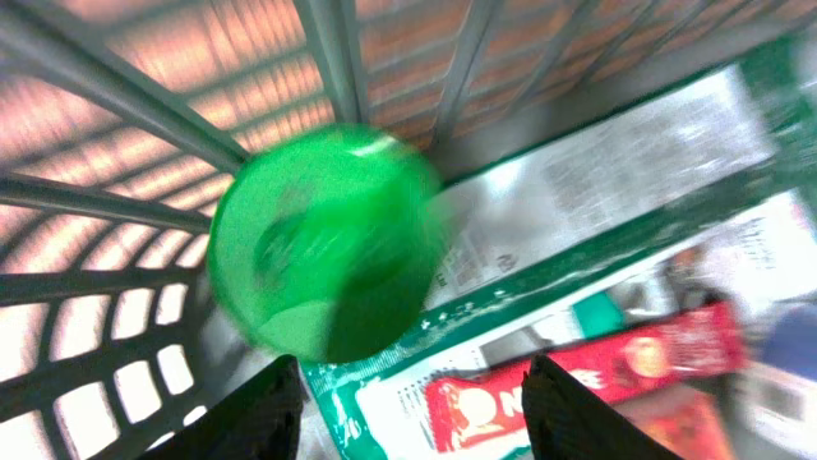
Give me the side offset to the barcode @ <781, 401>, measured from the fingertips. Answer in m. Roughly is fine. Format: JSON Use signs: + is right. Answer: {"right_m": 0.17}
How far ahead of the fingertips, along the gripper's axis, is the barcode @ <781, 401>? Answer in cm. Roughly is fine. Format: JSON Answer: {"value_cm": 6}
